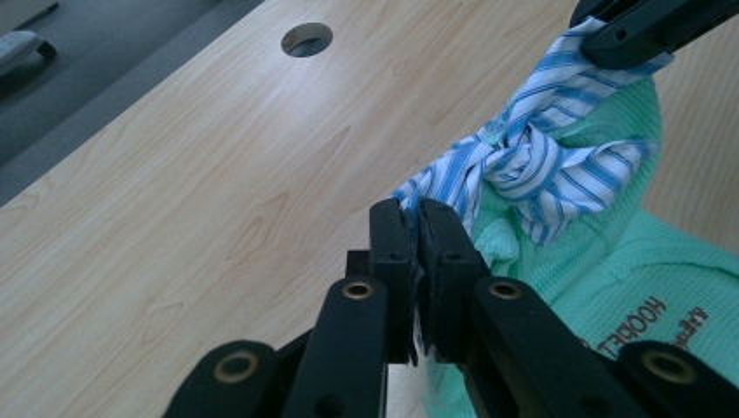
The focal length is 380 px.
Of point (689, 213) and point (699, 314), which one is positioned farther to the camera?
point (689, 213)

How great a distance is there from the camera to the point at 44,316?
247 mm

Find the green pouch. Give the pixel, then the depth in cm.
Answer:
(610, 270), 20.7 cm

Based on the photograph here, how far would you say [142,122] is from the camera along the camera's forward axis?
0.324m

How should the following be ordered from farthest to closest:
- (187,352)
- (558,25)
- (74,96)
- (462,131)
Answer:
1. (74,96)
2. (558,25)
3. (462,131)
4. (187,352)

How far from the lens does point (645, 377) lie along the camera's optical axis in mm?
52

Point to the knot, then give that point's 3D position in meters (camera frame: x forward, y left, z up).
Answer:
(523,166), at (0.105, -0.043, 0.012)

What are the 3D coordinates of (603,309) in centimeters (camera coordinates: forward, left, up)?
(20.1, -12.5, -5.3)

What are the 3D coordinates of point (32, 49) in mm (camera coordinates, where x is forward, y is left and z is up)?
(1275, 1145, 542)

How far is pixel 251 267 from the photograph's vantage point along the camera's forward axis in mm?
247

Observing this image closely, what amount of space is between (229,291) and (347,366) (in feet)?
0.682

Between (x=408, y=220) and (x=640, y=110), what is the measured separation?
0.319 feet

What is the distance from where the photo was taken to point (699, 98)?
0.266m

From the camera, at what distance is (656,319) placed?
0.639ft

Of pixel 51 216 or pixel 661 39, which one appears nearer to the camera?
pixel 661 39

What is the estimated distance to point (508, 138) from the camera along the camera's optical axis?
0.108 meters

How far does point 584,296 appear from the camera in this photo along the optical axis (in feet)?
0.668

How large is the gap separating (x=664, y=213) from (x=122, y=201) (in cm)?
37.3

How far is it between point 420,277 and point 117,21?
1739 mm
